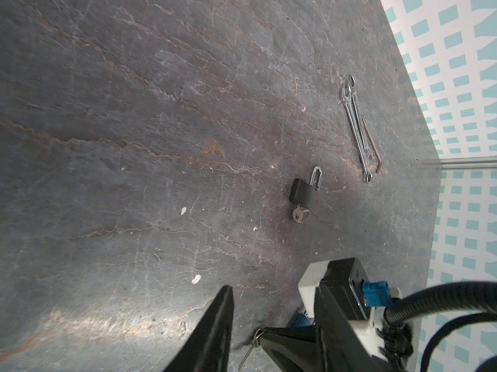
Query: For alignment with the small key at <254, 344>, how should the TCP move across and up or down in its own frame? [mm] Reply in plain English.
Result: The alignment correction needed for the small key at <254, 344> in the end effector's frame is 17 millimetres left and 167 millimetres down.
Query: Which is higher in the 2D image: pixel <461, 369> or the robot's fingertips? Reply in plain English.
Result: In the 2D image, the robot's fingertips appear higher than pixel <461, 369>.
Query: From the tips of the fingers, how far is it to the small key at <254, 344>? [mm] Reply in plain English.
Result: The gap from the gripper tips to the small key at <254, 344> is around 181 millimetres.
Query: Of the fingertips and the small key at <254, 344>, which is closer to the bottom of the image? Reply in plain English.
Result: The small key at <254, 344> is closer to the bottom edge than the fingertips.
